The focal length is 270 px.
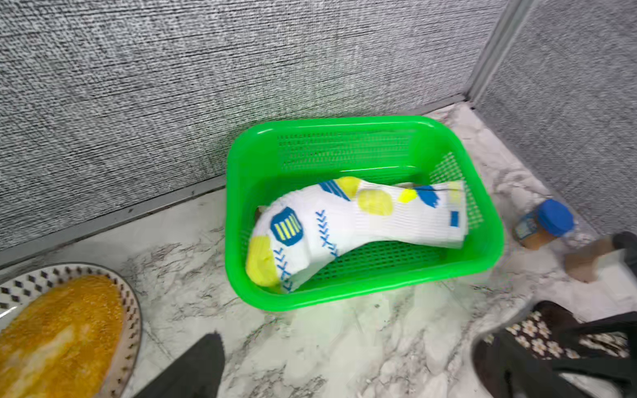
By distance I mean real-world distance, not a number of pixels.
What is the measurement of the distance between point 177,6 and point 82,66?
0.115 m

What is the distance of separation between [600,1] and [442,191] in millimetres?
430

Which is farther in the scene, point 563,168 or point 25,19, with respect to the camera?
point 563,168

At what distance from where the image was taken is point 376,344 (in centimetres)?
37.0

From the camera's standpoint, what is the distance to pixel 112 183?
43.7 centimetres

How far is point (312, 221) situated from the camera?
37.1 centimetres

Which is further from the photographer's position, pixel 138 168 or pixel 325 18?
pixel 138 168

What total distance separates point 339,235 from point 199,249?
205mm

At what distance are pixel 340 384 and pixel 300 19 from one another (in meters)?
0.444

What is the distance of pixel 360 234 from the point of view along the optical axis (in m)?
0.397

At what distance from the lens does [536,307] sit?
39.5 cm

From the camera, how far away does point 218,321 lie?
1.248 ft

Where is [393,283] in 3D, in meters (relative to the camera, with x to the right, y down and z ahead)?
(0.092, 0.094, 0.321)

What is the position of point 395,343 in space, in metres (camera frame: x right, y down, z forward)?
(0.108, 0.185, 0.372)

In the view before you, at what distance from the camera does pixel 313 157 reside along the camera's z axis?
1.558 feet

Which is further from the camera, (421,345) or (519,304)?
(519,304)

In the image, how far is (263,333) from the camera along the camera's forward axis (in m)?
0.374

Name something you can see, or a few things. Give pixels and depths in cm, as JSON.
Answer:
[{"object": "yellow loaf", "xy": [43, 348], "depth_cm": 30.0}, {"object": "plate", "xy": [131, 310], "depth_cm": 36.0}, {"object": "blue-lidded jar", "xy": [544, 220], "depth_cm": 40.4}]
